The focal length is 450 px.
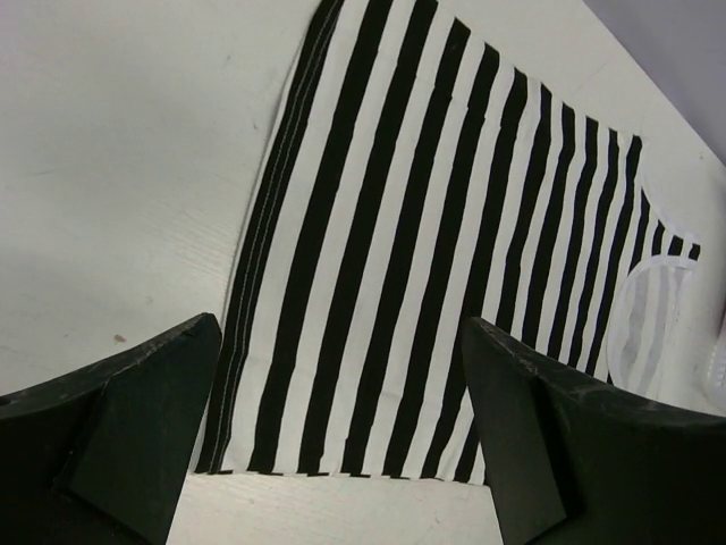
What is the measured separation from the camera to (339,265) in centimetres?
34.7

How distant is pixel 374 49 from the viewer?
35.9 centimetres

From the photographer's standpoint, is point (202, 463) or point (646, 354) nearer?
point (202, 463)

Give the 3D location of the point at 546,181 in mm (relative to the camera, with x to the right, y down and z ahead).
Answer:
(193, -96, 447)

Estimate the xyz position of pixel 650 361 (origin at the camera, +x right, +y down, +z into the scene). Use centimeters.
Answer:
(35.6, 10.2, 52.9)

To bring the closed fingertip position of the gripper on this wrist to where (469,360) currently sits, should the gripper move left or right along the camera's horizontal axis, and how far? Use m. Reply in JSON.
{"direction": "right", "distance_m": 0.042}

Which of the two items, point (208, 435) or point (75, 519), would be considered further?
point (208, 435)

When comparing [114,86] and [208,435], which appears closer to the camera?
[114,86]

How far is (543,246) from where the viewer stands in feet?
1.465

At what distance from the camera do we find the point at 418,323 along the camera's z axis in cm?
38.0

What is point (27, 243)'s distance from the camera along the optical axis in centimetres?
25.8

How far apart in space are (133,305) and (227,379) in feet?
0.261

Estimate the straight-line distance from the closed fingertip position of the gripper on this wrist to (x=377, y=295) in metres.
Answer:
0.214

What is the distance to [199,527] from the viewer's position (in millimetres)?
302

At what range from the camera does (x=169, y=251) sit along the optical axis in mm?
292

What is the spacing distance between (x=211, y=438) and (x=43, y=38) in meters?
0.270

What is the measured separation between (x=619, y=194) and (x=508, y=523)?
1.637 ft

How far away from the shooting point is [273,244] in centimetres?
32.4

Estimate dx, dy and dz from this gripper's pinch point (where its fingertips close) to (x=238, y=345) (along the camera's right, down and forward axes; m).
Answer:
(-0.076, 0.032, 0.164)

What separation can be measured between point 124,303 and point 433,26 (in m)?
0.335

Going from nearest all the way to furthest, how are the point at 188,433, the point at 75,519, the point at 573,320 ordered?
the point at 75,519, the point at 188,433, the point at 573,320

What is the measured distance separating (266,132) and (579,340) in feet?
1.245

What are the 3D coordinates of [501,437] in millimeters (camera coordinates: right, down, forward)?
(36, 40, 109)

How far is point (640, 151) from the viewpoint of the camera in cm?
51.7

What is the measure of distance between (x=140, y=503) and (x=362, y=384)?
0.267 m

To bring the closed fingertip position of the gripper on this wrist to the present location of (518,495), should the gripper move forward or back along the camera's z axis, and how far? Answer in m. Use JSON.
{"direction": "back", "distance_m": 0.051}

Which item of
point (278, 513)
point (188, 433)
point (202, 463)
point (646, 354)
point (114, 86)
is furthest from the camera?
point (646, 354)
